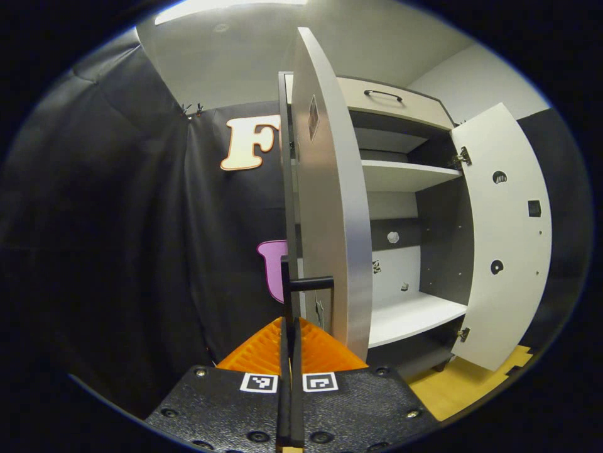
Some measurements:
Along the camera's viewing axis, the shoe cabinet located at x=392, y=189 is 0.159 metres out.
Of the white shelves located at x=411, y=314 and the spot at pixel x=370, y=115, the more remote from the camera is the white shelves located at x=411, y=314.
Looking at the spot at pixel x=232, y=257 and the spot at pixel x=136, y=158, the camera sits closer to the spot at pixel x=136, y=158.
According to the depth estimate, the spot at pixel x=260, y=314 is 0.189 metres from the camera.
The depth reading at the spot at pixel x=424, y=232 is 0.163 metres.
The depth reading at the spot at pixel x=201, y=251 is 0.185 metres.
